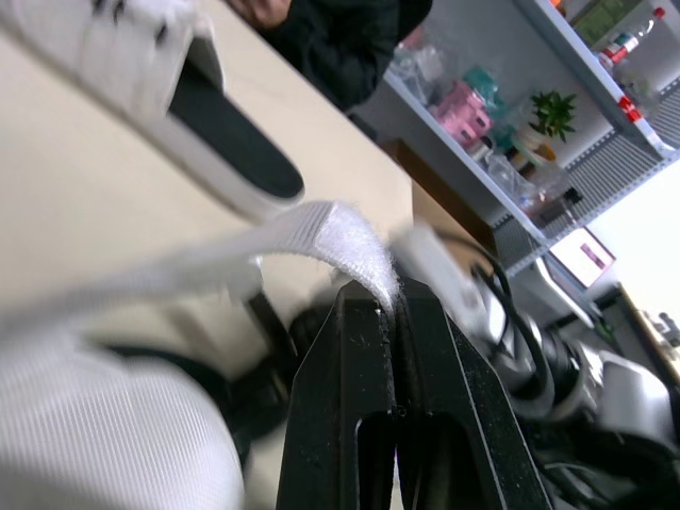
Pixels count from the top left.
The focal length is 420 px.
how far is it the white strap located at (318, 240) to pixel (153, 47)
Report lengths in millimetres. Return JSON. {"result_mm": 273}
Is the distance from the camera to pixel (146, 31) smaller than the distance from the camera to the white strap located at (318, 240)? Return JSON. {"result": false}
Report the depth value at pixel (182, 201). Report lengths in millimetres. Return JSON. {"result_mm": 293}
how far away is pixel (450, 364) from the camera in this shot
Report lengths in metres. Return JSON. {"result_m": 0.065}
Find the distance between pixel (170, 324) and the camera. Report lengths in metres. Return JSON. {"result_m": 0.222}
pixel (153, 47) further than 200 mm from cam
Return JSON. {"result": true}
